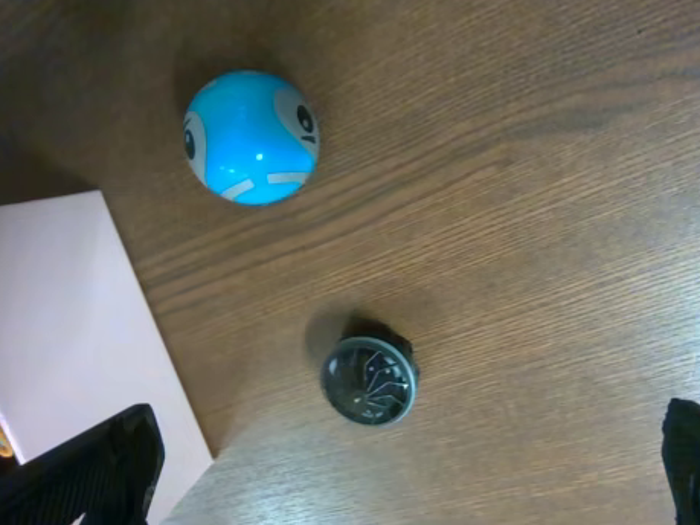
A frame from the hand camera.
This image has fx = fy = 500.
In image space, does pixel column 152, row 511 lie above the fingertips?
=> No.
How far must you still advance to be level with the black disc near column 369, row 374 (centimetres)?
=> Projected onto the approach axis, the distance from the fingertips to the black disc near column 369, row 374 comes to 14 cm.
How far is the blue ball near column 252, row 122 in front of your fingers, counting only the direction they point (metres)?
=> Counting only the direction the gripper points, the blue ball near column 252, row 122 is ahead of the jaw tips by 0.14 m.
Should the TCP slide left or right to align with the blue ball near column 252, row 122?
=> The blue ball near column 252, row 122 lies to the gripper's left.
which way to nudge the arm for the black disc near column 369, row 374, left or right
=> Relative to my fingers, the black disc near column 369, row 374 is on my left.
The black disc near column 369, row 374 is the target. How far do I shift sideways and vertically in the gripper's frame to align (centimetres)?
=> Aligning the claw with the black disc near column 369, row 374 in the gripper's own frame takes 2 cm left and 10 cm down.
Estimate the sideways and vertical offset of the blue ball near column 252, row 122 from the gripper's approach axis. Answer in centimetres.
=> To line the gripper up with the blue ball near column 252, row 122 in its own frame, it should move 6 cm left and 3 cm up.
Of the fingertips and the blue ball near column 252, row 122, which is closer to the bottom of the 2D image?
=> The fingertips are closer to the bottom edge than the blue ball near column 252, row 122.
